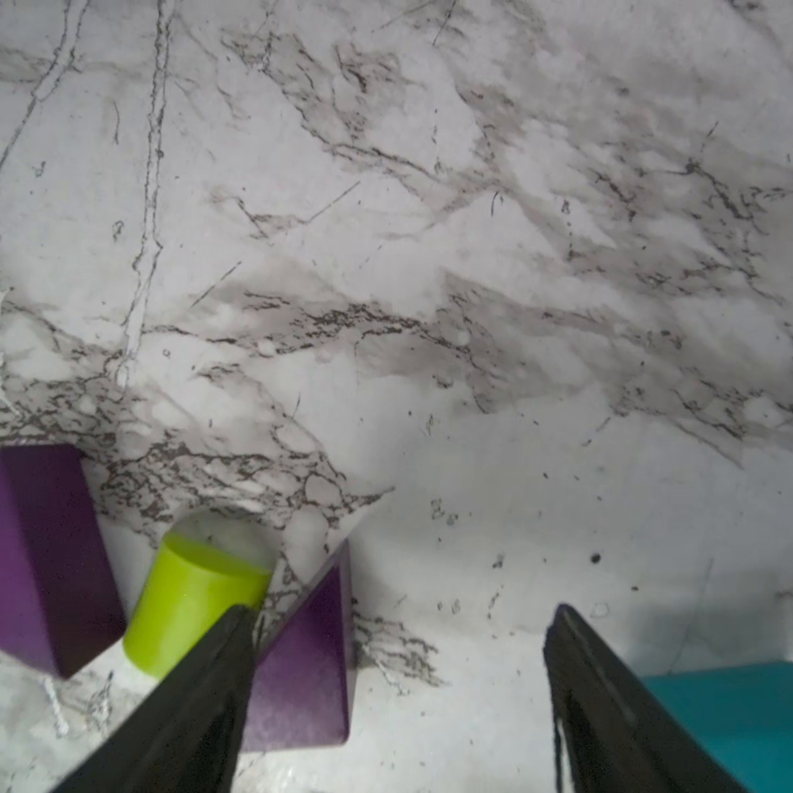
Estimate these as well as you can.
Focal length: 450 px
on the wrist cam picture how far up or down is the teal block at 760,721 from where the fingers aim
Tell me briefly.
0.041 meters down in the wrist view.
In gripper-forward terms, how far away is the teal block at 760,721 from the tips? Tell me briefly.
Still 0.008 meters.
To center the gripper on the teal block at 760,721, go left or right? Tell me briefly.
That's right.
